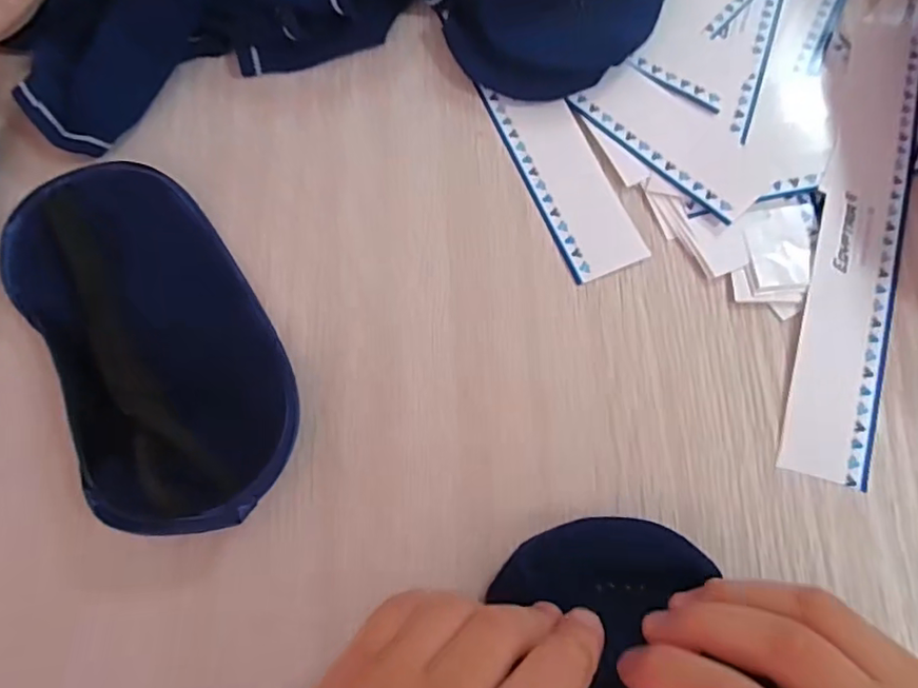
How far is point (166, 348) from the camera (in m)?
0.234
